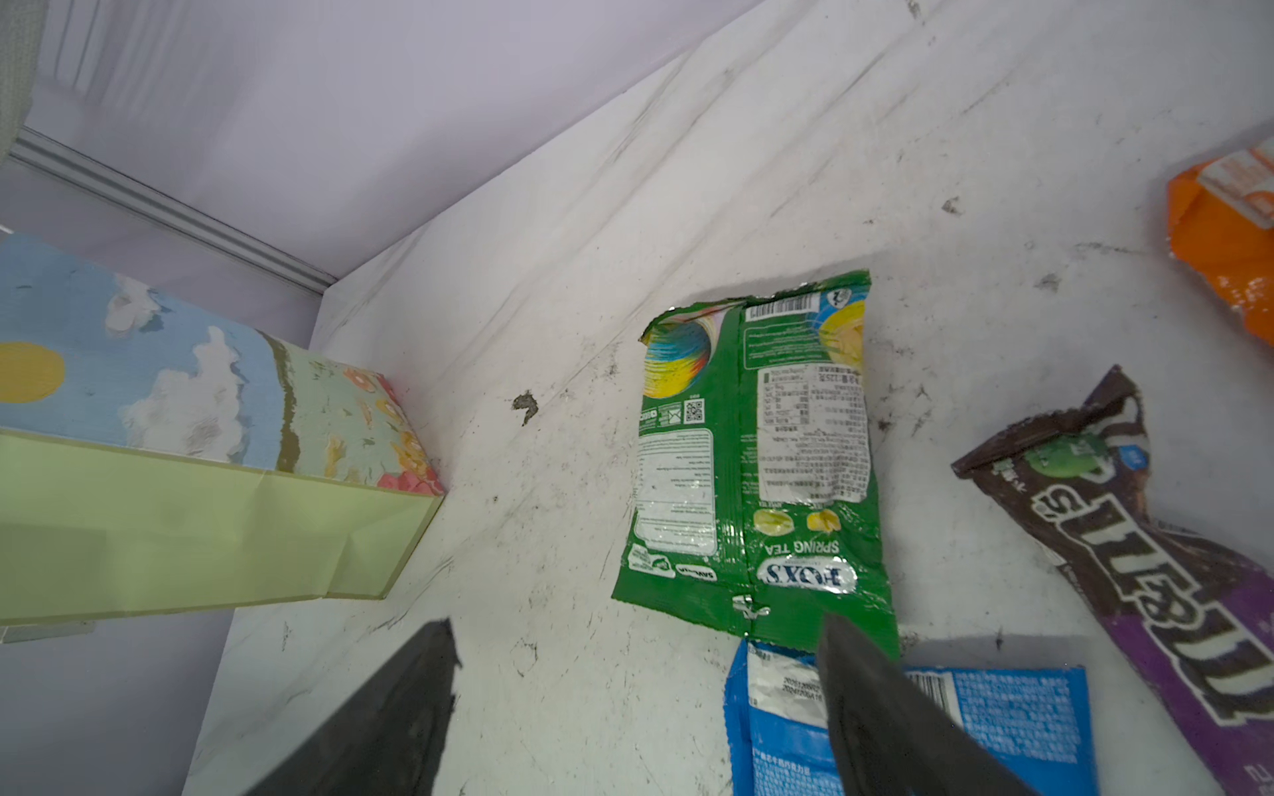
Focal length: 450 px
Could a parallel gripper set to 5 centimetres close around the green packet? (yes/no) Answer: no
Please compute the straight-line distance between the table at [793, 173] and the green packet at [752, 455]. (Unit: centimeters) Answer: 17.9 centimetres
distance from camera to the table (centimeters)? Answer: I'd say 28.4 centimetres.
